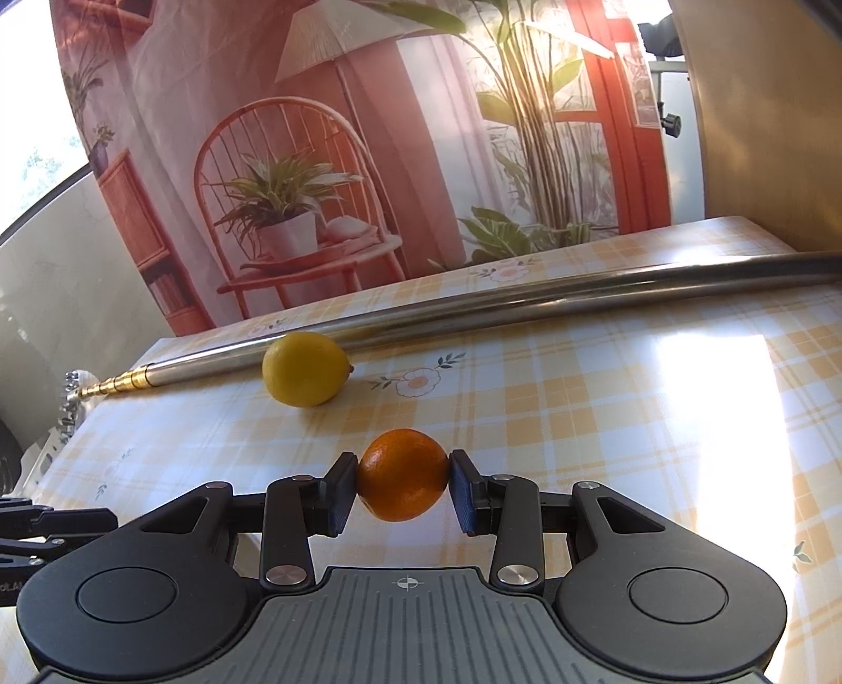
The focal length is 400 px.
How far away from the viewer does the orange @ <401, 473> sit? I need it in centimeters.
~12.3 centimeters
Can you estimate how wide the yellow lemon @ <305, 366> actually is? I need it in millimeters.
~57 millimeters
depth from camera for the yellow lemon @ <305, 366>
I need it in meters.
~0.263 meters
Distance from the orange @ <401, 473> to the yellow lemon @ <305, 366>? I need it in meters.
~0.159 meters
